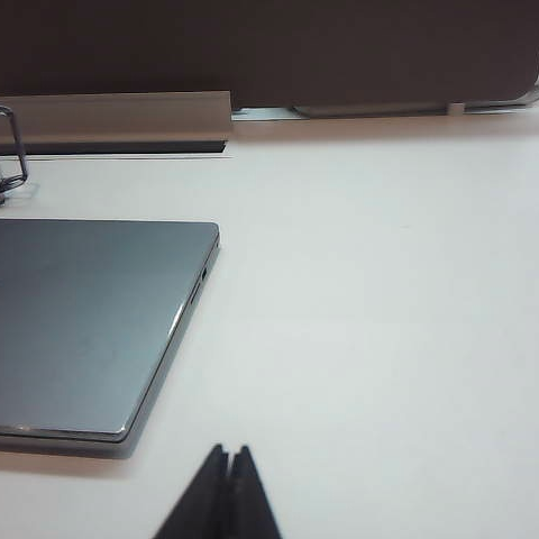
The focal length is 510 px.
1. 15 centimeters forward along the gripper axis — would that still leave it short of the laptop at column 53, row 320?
Yes.
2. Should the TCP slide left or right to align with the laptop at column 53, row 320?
Going by the photo, left.
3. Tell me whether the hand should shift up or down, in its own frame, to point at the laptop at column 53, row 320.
Move the gripper down.
